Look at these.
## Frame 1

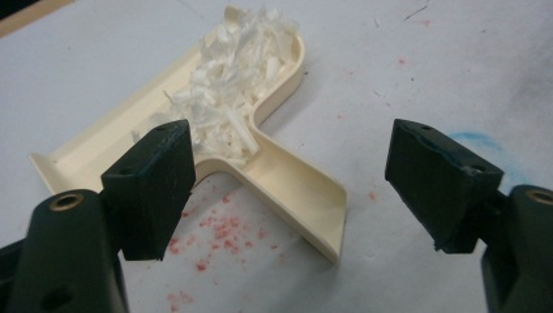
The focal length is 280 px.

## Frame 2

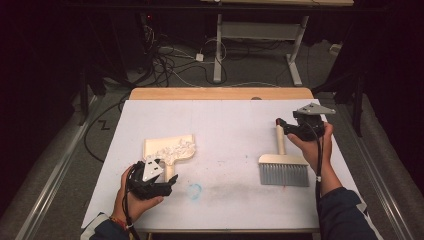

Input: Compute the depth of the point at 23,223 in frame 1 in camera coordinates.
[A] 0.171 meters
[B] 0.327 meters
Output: A
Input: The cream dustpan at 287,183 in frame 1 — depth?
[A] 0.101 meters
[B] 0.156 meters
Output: B
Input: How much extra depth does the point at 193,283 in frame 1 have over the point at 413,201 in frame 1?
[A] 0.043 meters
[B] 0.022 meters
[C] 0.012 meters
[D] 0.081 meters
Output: A
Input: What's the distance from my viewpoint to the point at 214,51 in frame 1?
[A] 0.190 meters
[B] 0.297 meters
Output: A
